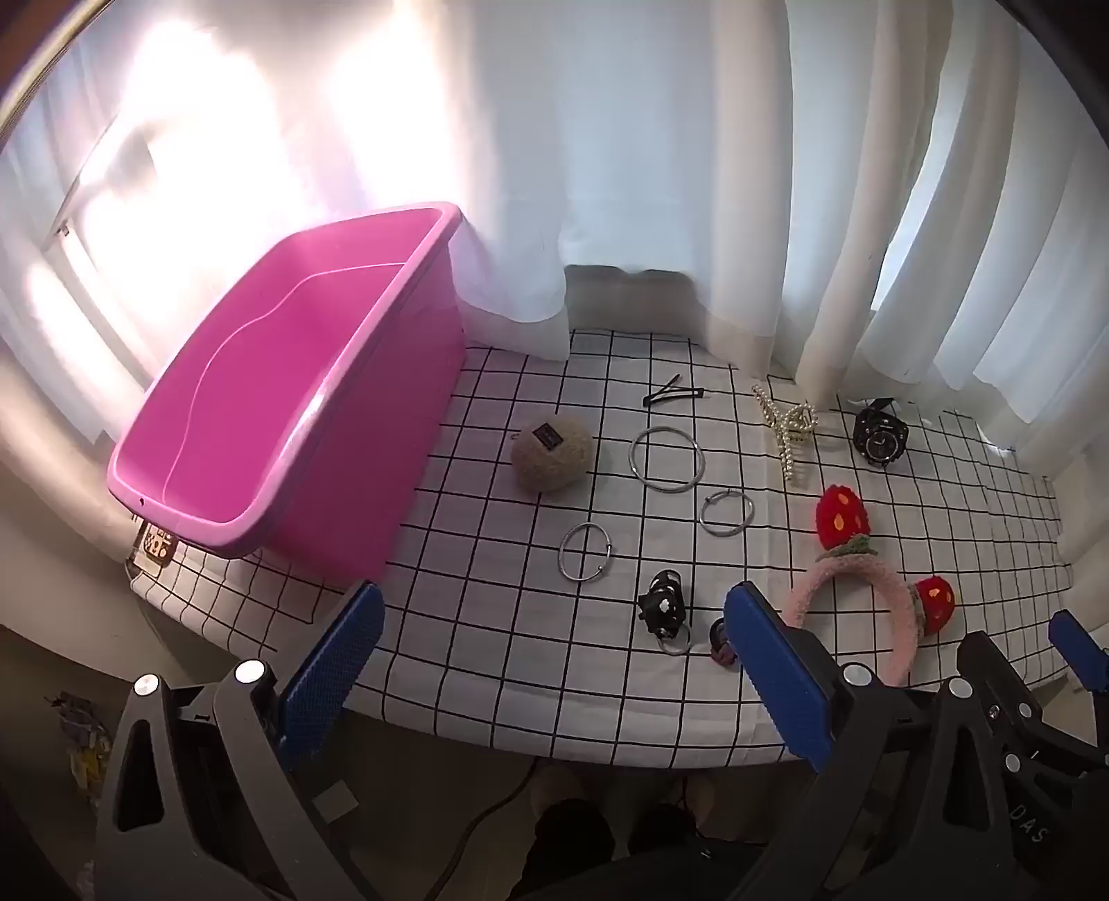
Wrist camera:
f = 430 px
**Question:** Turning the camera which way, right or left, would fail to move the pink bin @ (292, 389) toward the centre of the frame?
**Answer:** right

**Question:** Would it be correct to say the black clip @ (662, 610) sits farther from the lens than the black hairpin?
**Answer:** no

